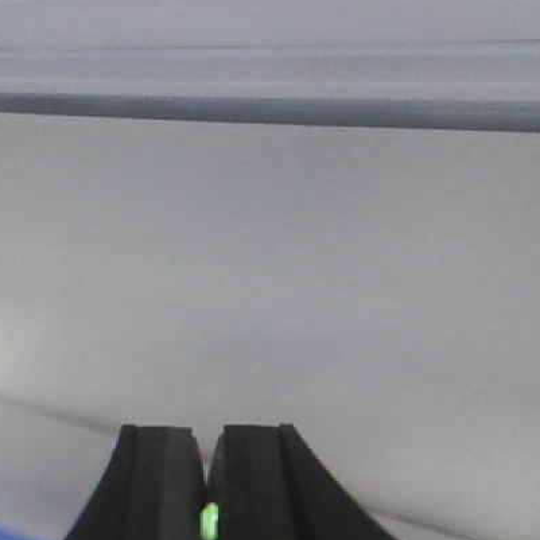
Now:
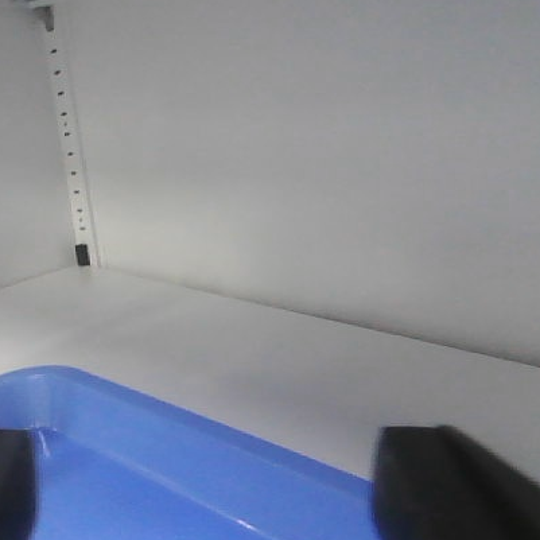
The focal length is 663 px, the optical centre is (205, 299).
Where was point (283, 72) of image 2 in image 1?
[60, 210]
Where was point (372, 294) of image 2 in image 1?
[124, 401]
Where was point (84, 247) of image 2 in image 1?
out of view
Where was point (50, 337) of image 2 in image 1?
out of view
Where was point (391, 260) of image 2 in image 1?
[140, 374]
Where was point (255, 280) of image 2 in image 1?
[23, 384]
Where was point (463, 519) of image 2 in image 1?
on the gripper
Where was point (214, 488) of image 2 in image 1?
out of view
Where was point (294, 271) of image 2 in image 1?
[60, 378]
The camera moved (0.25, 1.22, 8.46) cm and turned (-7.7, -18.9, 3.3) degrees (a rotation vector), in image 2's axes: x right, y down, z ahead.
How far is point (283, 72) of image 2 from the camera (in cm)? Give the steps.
In image 1: (60, 210)
Lens distortion: small
Without the rotation = (60, 210) rotated by (7.7, 18.9, -3.3) degrees = (273, 121)
Shift in y = 121 - 72 = 49 px
Pixels from centre = 121 - 299 = -178 px
Depth = (focal length * move down - pixels from centre * move ahead) / shift = (663 * 1.22 - (-178) * 8.46) / 49 = (808.86 - (-1505.88)) / 49 = 2314.74 / 49 = 47.2 cm
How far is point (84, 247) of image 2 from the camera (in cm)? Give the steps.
In image 1: out of view, so can't triangulate
Depth by eye ~ 70.5 cm
